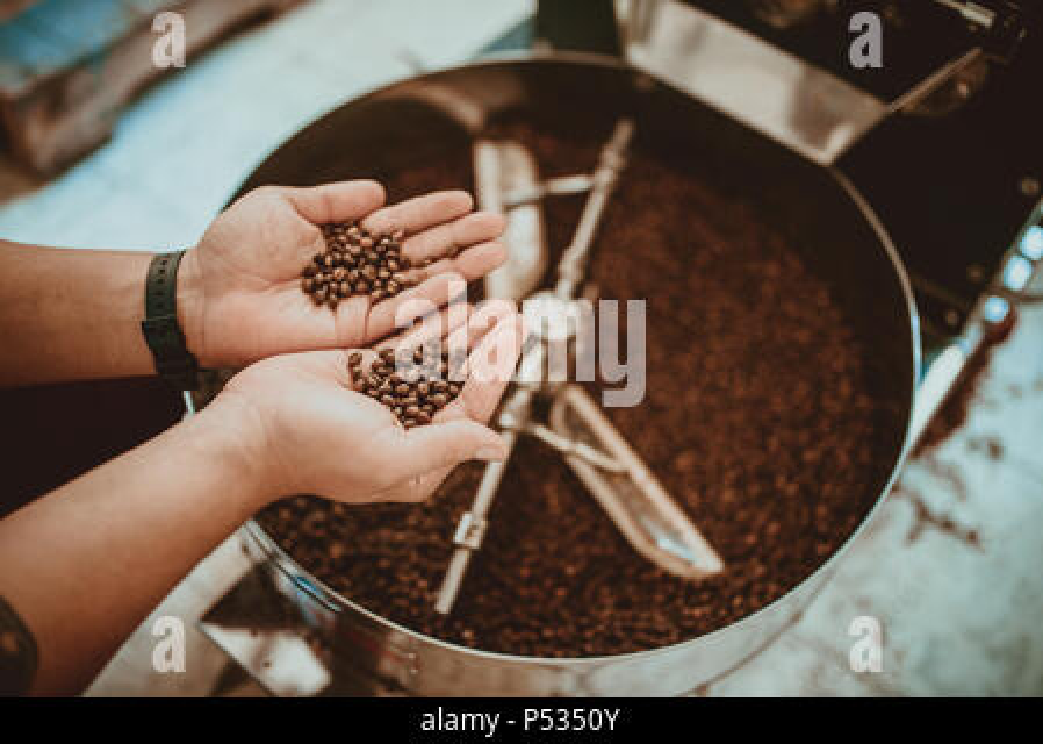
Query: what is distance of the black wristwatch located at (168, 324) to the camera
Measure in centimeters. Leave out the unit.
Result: 58.2
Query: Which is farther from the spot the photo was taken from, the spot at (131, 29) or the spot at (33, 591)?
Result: spot at (131, 29)
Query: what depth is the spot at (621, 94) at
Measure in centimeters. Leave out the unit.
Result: 75.4
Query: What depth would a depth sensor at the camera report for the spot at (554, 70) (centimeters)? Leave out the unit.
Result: 73.3
